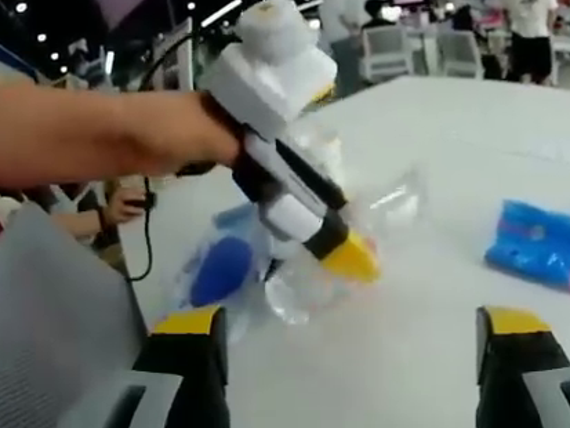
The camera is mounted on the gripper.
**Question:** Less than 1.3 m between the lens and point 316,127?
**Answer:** Yes.

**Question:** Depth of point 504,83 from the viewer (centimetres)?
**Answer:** 72.7 cm.

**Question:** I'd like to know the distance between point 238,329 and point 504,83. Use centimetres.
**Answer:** 107.3 cm.

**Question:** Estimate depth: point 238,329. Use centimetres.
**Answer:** 26.3 cm.

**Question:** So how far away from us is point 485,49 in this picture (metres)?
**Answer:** 1.793 m.

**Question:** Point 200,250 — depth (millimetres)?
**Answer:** 398 mm.

